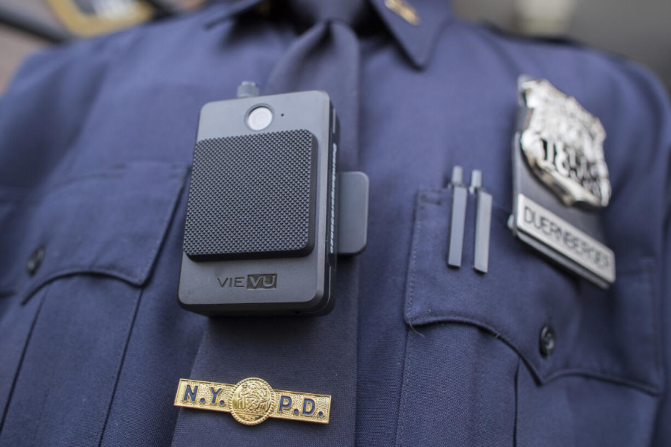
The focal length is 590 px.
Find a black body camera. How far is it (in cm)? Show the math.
Location: (265, 207)
Edges: (249, 312), (283, 94)
Span in the image = √((283 − 249)² + (312 − 94)²) = 221 px
Physical span ≈ 8.2 cm
Depth = focal length × physical span / span in the image = 590 × 8.2 / 221 = 21.9 cm
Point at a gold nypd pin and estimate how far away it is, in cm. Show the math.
Location: (254, 401)
Edges: (177, 392), (330, 409)
Span in the image = √((330 − 177)² + (409 − 392)²) = 154 px
Physical span ≈ 5.8 cm
Depth = focal length × physical span / span in the image = 590 × 5.8 / 154 = 22.2 cm
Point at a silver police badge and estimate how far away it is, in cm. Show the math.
Location: (564, 145)
Edges: (527, 79), (596, 207)
Span in the image = √((596 − 527)² + (207 − 79)²) = 145 px
Physical span ≈ 7.1 cm
Depth = focal length × physical span / span in the image = 590 × 7.1 / 145 = 28.9 cm
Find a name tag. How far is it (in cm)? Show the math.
Location: (565, 239)
Edges: (517, 207), (614, 272)
Span in the image = √((614 − 517)² + (272 − 207)²) = 117 px
Physical span ≈ 5.4 cm
Depth = focal length × physical span / span in the image = 590 × 5.4 / 117 = 27.2 cm
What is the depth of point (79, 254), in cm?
27.7
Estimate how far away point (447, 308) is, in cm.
24.3
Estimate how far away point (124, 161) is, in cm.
30.0
